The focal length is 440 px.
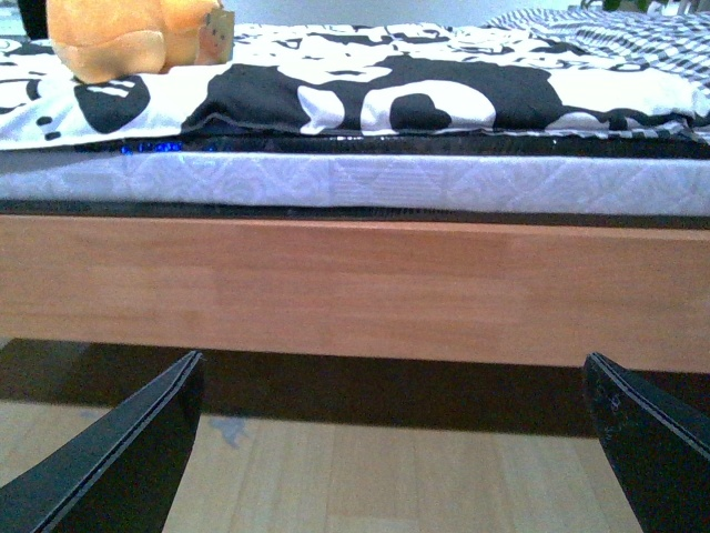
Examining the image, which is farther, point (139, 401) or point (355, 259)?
point (355, 259)

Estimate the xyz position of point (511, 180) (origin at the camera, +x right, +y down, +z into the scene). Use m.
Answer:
(0.146, -0.084, 0.409)

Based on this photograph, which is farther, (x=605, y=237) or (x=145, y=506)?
(x=605, y=237)

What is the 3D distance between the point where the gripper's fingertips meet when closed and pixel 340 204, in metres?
0.344

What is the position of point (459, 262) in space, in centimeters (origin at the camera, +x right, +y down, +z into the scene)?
(10.3, -0.9, 43.4)

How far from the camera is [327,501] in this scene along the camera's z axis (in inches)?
24.44

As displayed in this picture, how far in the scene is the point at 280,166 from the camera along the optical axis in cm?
41.3

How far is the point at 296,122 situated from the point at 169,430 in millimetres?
359

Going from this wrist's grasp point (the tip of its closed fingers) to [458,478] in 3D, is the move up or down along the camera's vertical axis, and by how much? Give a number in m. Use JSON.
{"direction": "down", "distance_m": 0.284}

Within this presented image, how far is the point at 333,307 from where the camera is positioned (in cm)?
47.0

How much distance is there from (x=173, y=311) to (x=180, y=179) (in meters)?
0.150

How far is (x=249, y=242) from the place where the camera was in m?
0.436

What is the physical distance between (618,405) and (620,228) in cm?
39.3

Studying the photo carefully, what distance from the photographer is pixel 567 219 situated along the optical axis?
426 millimetres

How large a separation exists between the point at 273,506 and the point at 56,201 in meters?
0.473

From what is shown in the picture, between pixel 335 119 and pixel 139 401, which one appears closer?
pixel 139 401

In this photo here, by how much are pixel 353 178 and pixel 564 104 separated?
198 millimetres

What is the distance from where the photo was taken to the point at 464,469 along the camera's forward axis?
2.177 ft

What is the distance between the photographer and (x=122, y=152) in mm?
412

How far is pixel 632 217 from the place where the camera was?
16.66 inches

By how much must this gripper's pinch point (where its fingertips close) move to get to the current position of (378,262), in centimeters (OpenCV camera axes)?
(1.6, -3.1, 33.9)

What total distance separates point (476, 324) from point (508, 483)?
319mm

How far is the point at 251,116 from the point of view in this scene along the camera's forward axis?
0.397 meters

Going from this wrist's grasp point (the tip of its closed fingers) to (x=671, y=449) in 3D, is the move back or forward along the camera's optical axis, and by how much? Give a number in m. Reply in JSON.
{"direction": "back", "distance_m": 0.025}

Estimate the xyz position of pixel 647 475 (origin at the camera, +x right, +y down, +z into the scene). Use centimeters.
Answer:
(5.4, 3.8, 8.1)
